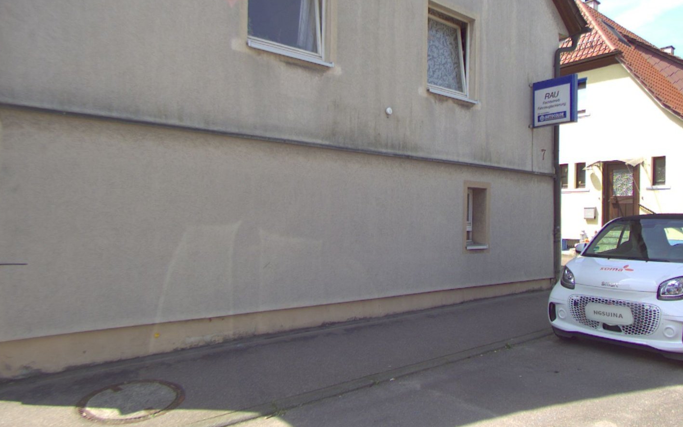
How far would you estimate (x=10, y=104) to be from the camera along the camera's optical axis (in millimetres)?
3994

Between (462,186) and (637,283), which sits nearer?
(637,283)

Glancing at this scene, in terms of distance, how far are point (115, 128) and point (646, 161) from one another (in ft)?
49.7

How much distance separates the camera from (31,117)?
13.6 feet

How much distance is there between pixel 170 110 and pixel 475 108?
189 inches

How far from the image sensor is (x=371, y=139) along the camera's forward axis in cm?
637

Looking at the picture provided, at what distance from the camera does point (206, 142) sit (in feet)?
16.4

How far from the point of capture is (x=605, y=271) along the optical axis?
17.1 feet

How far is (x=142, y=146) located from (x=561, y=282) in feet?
16.2

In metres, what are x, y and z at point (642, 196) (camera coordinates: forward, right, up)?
(14.34, 9.34, 0.51)

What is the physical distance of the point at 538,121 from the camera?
332 inches

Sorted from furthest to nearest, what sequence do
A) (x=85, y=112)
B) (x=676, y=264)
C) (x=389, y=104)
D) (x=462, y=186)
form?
(x=462, y=186) > (x=389, y=104) > (x=676, y=264) > (x=85, y=112)

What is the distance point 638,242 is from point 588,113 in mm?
10679

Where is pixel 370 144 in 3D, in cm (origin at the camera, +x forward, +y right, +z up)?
(634, 39, 89)

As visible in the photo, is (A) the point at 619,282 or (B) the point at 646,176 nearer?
(A) the point at 619,282

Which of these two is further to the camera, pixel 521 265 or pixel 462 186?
pixel 521 265

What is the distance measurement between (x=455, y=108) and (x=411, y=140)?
111cm

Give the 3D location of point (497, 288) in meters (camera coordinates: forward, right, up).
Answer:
(7.95, 2.63, -1.21)

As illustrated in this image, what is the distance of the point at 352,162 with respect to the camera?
20.1 ft

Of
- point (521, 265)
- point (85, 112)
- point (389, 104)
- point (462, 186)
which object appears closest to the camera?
point (85, 112)

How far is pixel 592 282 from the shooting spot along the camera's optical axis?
5.25m

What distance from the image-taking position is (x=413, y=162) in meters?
6.74

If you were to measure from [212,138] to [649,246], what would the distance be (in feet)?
19.7
